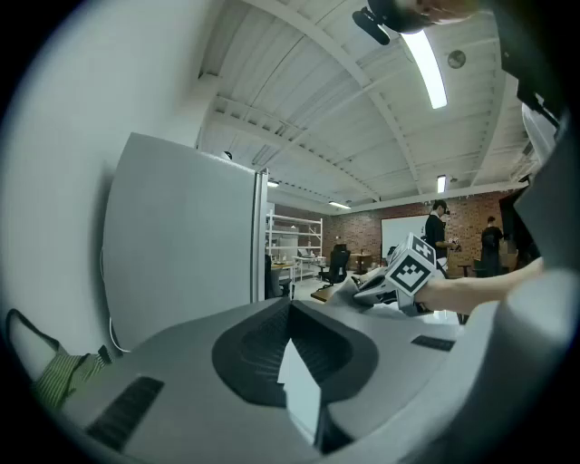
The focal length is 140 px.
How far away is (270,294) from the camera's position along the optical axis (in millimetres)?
1580

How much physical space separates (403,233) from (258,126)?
11.802ft

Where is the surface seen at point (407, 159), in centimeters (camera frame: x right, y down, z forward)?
(242.6, -140.1, 208.0)

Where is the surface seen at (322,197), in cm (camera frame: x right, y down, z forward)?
(128.3, -116.2, 503.1)

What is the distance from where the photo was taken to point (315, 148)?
249.2 centimetres

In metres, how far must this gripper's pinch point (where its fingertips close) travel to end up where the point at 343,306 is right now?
0.25

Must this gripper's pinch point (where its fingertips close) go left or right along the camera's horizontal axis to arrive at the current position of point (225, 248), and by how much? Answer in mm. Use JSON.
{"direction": "left", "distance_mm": 243}

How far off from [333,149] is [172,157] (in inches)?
112.40

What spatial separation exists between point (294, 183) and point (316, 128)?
2318 millimetres

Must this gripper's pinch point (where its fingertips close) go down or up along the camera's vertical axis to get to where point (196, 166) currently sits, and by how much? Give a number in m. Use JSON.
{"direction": "up", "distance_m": 0.273}

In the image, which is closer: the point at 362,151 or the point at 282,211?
the point at 362,151

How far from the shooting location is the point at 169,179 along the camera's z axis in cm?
34.8

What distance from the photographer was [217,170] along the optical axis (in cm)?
46.8

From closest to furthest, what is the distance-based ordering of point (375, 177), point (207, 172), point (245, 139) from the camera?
point (207, 172), point (245, 139), point (375, 177)

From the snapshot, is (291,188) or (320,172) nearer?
(320,172)

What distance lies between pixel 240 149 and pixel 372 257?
5.45m

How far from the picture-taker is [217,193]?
1.528 feet

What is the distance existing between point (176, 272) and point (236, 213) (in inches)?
11.93

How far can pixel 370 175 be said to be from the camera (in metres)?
3.36

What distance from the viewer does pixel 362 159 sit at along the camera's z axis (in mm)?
2695

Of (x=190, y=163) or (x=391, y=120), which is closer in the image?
(x=190, y=163)

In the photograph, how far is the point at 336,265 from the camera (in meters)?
2.83

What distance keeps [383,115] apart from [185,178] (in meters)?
2.26

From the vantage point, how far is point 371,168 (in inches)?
117.52

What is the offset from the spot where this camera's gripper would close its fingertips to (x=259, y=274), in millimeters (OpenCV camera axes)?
(-130, 146, 448)

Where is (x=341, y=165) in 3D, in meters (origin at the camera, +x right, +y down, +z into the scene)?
(1.293, -1.527, 3.051)

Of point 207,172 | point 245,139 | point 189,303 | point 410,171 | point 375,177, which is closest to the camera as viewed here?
point 189,303
